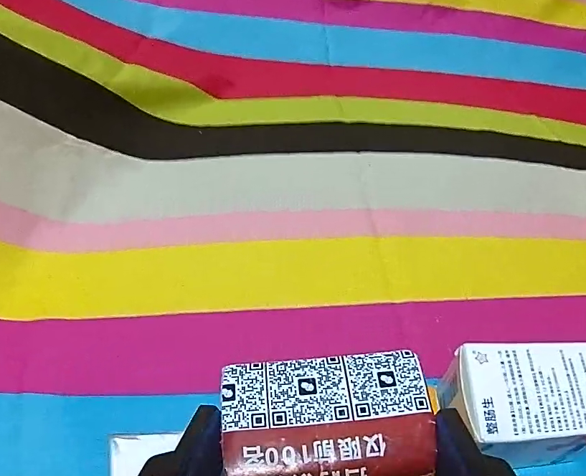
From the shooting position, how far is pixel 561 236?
24.7cm

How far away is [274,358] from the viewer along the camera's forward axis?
18.9cm

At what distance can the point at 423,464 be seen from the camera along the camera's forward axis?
3.86 inches

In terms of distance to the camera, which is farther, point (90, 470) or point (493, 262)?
point (493, 262)

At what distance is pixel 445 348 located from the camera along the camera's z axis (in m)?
0.192

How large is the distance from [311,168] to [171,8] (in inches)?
10.17

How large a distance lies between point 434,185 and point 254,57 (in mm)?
219

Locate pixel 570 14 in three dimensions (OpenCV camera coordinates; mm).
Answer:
(343, -303, 435)

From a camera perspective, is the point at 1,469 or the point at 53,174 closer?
the point at 1,469

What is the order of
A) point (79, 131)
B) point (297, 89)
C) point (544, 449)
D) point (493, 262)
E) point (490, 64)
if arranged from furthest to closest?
point (490, 64)
point (297, 89)
point (79, 131)
point (493, 262)
point (544, 449)

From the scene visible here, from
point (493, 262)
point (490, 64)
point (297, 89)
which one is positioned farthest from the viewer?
point (490, 64)

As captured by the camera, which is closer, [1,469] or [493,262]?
[1,469]

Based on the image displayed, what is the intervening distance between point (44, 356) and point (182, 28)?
325mm

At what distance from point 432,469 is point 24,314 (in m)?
0.206

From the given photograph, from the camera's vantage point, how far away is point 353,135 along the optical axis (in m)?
0.316

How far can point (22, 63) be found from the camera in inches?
9.43

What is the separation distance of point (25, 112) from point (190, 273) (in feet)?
0.517

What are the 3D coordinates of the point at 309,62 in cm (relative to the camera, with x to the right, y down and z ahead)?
(1.3, -16.8, 40.0)

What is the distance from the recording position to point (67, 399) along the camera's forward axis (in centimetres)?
17.1

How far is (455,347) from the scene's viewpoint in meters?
0.192

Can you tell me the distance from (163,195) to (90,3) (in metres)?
0.234

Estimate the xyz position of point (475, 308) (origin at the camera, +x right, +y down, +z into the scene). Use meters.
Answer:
(0.092, 0.034, 0.208)

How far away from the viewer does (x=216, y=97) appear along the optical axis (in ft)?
1.149
